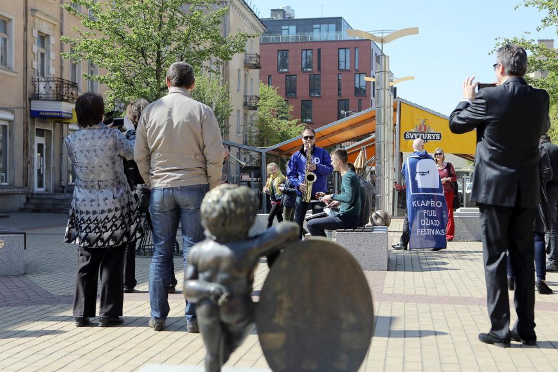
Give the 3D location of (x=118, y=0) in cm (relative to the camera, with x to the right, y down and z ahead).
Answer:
(-587, -679, 2514)

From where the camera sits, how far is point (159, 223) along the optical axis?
544cm

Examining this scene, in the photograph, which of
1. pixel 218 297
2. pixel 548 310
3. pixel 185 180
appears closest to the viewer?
pixel 218 297

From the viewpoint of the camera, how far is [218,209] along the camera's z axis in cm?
296

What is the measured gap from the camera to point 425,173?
12.2 meters

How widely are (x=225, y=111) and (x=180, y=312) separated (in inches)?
1372

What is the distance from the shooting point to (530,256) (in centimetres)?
505

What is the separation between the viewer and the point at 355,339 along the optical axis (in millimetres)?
3034

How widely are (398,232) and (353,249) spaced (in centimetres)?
811

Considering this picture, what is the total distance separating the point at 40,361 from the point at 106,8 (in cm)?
3249

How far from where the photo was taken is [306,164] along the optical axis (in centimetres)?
1002

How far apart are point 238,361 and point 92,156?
2201 millimetres

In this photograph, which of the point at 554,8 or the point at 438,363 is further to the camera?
the point at 554,8

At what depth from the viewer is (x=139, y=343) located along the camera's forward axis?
16.7 ft

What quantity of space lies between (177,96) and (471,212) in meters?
11.8

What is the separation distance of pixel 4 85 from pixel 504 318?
25.0 meters

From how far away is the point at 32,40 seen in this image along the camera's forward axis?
28.0 m

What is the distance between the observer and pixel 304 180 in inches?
390

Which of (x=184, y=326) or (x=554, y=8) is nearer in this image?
(x=184, y=326)

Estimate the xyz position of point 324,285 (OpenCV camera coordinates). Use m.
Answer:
(0.20, 0.44, 3.01)

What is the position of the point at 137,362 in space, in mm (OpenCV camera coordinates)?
(-932, 1168, 4527)

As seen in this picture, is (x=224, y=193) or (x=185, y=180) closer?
(x=224, y=193)

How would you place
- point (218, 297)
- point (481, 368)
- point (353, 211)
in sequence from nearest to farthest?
point (218, 297) < point (481, 368) < point (353, 211)
